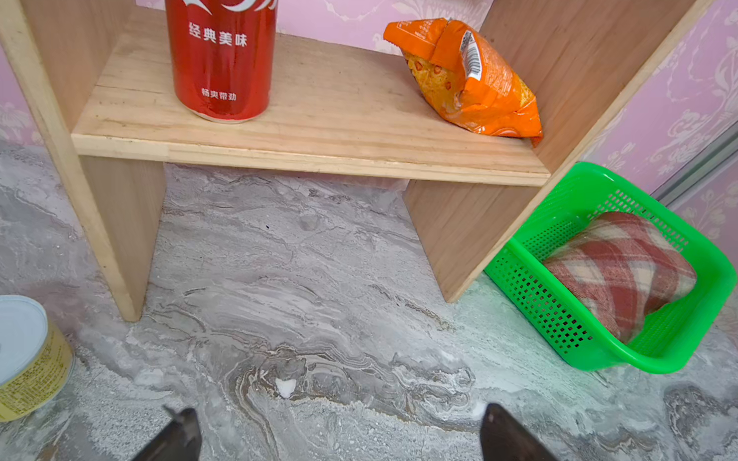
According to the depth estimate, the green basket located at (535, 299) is 46.9 cm from the camera.
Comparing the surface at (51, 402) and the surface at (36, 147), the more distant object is the surface at (36, 147).
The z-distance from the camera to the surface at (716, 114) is 63.6 cm.
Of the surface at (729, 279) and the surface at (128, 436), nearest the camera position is the surface at (128, 436).
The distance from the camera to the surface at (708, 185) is 71.0 cm.
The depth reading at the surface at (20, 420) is 25.4 cm.
